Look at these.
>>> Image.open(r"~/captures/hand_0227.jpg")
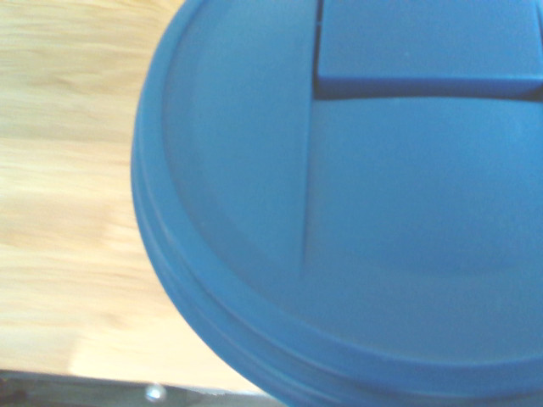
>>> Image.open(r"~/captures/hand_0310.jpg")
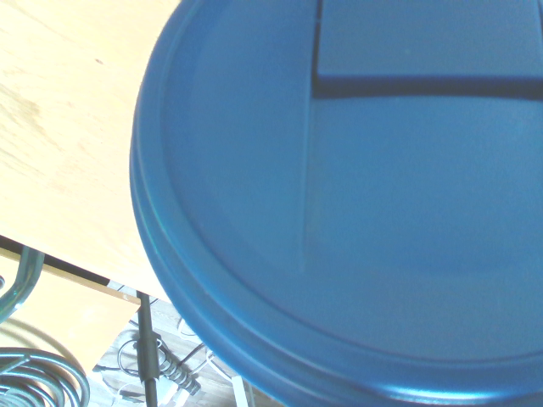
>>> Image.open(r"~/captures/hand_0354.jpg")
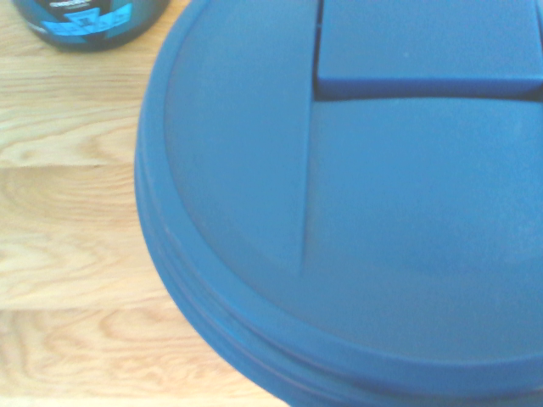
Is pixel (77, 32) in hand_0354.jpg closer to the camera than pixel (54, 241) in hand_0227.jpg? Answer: yes
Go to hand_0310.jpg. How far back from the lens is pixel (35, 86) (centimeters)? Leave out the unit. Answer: 32.4
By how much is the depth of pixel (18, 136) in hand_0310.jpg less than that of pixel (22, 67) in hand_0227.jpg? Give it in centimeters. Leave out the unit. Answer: 16.1
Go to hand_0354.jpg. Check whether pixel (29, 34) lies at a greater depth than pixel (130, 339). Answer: yes
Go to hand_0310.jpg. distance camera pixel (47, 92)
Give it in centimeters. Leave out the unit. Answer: 32.8
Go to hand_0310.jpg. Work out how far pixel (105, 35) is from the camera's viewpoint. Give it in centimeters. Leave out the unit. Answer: 31.6
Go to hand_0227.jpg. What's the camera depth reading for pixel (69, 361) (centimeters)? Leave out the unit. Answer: 40.1
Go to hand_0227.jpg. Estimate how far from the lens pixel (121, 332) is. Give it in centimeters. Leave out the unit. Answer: 40.6
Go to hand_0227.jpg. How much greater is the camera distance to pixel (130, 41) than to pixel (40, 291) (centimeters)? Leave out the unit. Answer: 8.3
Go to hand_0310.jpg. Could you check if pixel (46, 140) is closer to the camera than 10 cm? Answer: no
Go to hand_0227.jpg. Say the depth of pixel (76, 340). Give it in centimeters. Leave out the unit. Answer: 40.6
